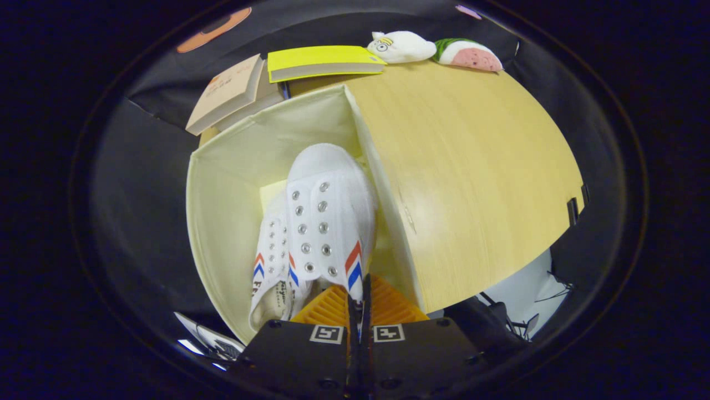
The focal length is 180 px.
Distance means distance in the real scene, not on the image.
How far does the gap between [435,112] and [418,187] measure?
19.3cm

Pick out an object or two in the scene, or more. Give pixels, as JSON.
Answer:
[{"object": "yellow-covered book", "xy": [318, 62]}, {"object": "tan book", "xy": [224, 95]}]

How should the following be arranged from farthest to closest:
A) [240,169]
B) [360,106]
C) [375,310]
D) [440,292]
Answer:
1. [360,106]
2. [440,292]
3. [240,169]
4. [375,310]

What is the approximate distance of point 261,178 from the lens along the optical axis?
24.4 centimetres

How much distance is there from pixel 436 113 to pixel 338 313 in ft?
1.276

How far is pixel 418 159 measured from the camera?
0.920ft

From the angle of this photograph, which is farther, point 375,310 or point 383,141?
point 383,141

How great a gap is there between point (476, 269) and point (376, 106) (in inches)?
15.67

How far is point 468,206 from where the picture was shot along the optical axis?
26.0cm

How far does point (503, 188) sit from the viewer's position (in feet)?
0.839

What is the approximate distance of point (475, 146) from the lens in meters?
0.274

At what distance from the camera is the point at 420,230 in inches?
10.37

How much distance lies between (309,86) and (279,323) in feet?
1.642

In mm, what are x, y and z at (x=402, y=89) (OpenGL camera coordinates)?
(95, 296, -312)

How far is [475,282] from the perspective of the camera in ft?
0.785

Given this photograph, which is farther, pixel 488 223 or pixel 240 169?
pixel 488 223

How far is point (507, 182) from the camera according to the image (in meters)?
0.256

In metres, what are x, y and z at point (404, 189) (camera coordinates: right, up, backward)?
(0.069, 0.026, -0.275)
